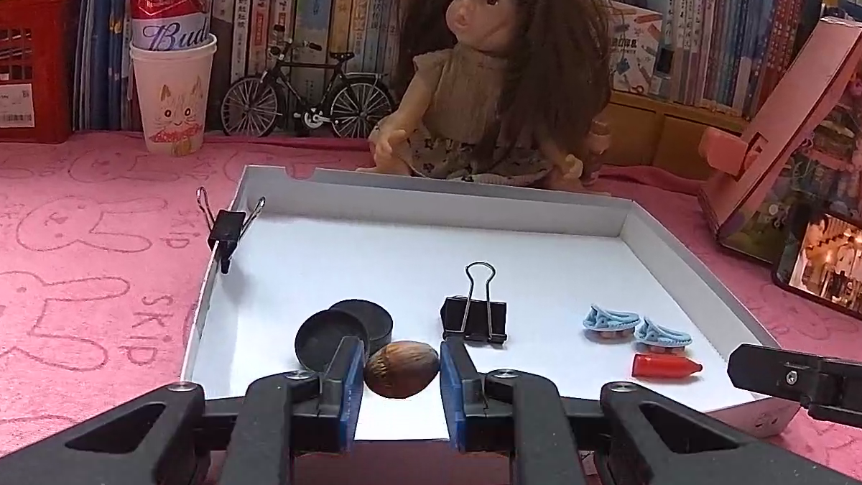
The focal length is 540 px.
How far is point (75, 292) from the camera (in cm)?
25.4
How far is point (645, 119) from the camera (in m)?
0.563
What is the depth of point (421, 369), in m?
0.151
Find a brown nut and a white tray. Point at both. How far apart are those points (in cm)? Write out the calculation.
Brown nut: pixel (401, 371), depth ≈ 15.0 cm
White tray: pixel (431, 204), depth ≈ 38.4 cm
Offset across the image ≈ 5.9 cm
Depth offset = 38.4 - 15.0 = 23.4 cm
Straight-line distance = √(offset across the image² + depth offset²) = √(5.9² + 23.4²) = 24.1 cm
